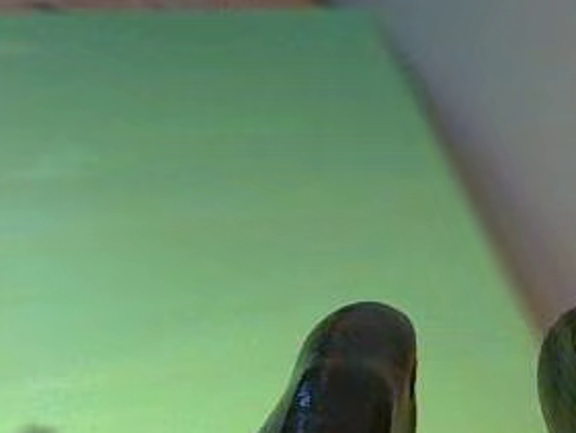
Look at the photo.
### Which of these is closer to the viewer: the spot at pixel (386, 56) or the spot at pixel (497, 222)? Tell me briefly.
It looks like the spot at pixel (497, 222) is nearer.

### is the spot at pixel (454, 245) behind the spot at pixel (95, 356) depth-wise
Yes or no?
Yes

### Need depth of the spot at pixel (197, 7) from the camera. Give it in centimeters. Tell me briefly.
Maybe 85.4cm.

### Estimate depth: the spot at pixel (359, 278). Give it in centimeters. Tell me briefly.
Estimated at 47.6cm.

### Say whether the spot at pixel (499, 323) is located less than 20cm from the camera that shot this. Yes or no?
No

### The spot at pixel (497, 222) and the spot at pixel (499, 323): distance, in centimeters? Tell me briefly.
About 11.5cm.

